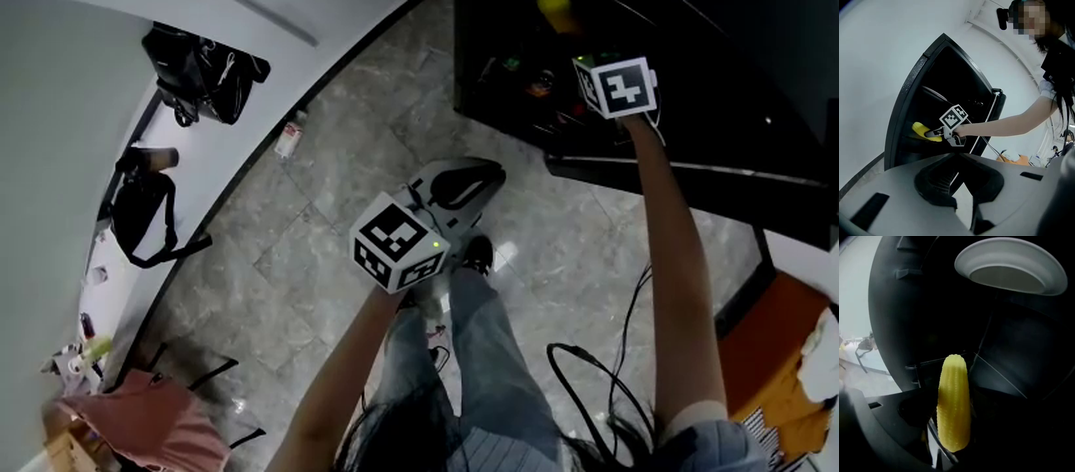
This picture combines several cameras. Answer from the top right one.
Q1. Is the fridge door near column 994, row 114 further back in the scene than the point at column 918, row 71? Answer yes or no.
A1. Yes

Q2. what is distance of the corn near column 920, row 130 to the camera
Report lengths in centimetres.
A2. About 31.7 centimeters

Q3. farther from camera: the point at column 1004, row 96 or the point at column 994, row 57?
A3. The point at column 994, row 57

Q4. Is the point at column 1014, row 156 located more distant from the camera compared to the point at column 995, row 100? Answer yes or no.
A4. Yes

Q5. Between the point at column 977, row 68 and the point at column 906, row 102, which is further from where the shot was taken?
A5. The point at column 977, row 68

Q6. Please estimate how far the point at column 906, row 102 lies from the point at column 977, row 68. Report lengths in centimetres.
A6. About 28.3 centimeters

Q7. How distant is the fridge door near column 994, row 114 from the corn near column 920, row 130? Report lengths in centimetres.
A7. About 38.0 centimeters

